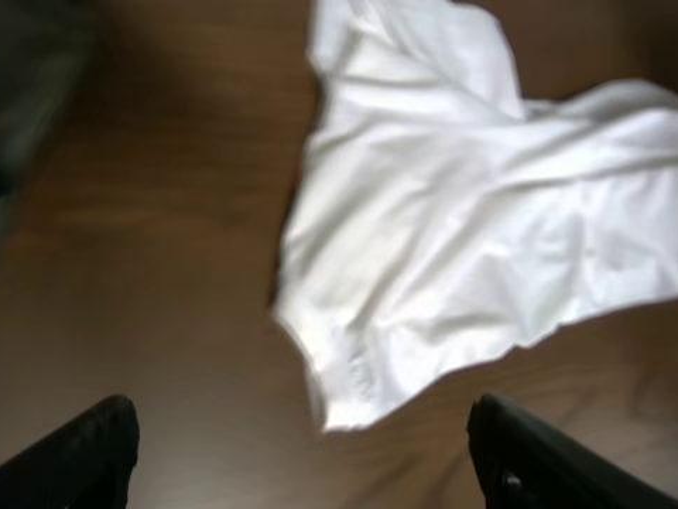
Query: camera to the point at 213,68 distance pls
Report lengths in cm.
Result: 30.1 cm.
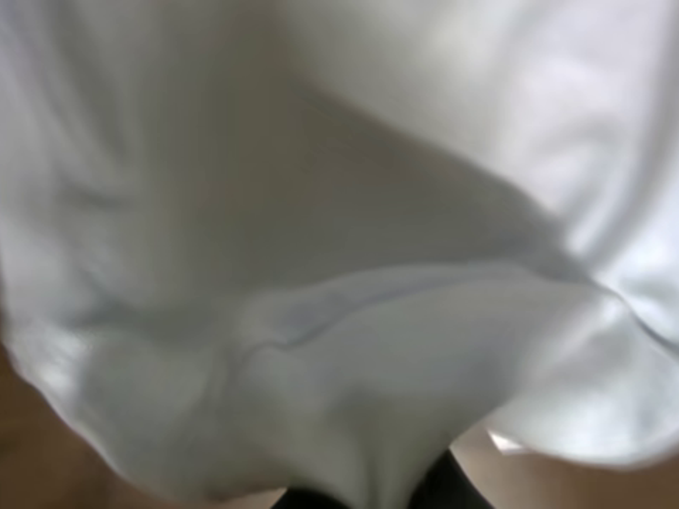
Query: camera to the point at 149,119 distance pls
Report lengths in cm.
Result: 16.5 cm.
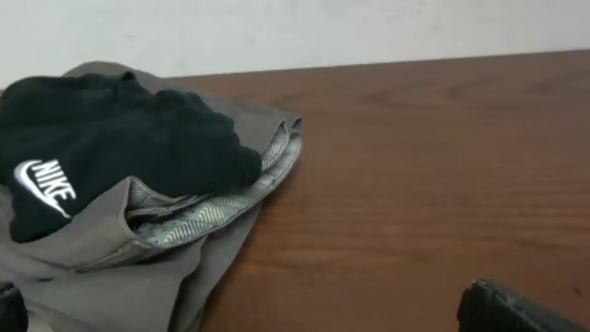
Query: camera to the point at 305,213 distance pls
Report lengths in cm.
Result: 38.2 cm.
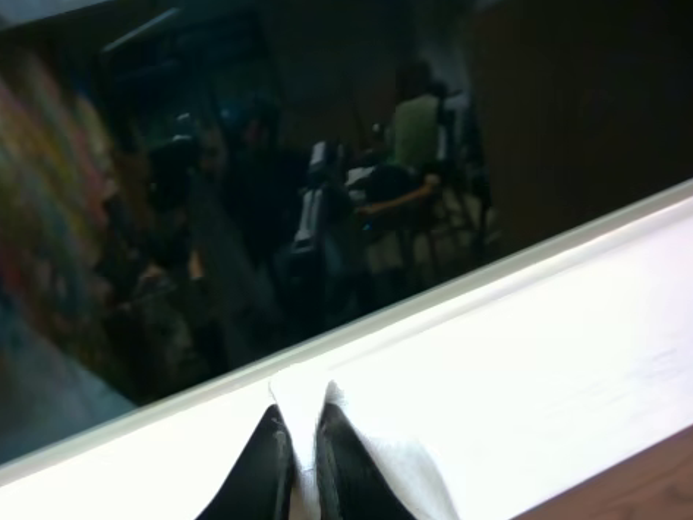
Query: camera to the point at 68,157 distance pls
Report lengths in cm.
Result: 48.6 cm.
